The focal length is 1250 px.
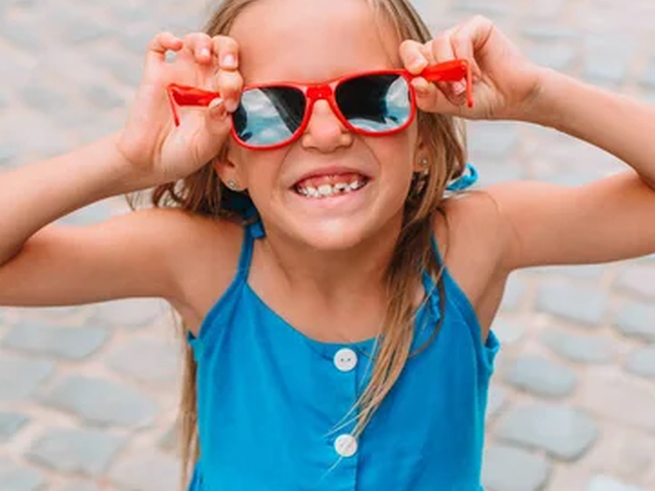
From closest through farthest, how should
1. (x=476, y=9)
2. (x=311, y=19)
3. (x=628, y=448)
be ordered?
(x=311, y=19)
(x=628, y=448)
(x=476, y=9)

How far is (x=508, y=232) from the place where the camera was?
206 cm

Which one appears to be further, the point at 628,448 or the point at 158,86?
the point at 628,448

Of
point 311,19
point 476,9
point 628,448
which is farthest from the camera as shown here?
point 476,9

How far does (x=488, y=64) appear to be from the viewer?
1855 mm

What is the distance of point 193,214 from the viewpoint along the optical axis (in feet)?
6.76

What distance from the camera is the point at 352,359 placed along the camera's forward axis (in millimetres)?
1985

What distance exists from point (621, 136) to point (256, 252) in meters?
0.62

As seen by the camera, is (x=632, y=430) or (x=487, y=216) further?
(x=632, y=430)

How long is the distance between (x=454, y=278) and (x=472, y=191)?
0.55 feet

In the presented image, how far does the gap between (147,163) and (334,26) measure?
0.35 meters

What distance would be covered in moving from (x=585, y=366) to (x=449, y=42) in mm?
2192

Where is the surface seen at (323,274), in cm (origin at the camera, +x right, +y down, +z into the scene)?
(-1, 5, 202)

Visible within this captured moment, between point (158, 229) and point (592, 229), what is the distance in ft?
2.30

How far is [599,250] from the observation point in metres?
2.06

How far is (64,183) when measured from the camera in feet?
6.17

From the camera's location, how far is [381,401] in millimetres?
2004

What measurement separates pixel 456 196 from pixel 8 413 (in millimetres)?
2028

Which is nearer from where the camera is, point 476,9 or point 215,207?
point 215,207

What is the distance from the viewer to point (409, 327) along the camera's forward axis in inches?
78.5

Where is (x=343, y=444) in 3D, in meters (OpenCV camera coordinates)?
(0.03, 0.32, 1.99)

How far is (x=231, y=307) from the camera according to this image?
204cm

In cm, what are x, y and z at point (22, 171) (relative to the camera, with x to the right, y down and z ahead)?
(-46, -11, 192)
